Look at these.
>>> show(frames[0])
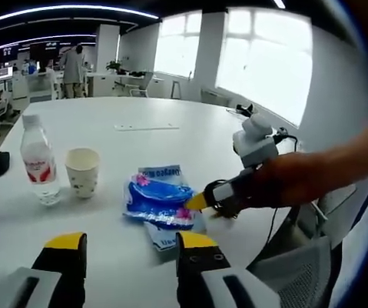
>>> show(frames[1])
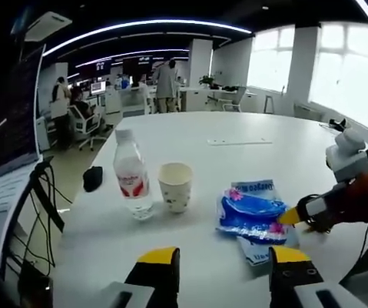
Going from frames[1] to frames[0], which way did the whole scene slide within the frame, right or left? left
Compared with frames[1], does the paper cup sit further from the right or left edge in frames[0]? right
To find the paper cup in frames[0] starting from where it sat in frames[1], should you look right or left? left
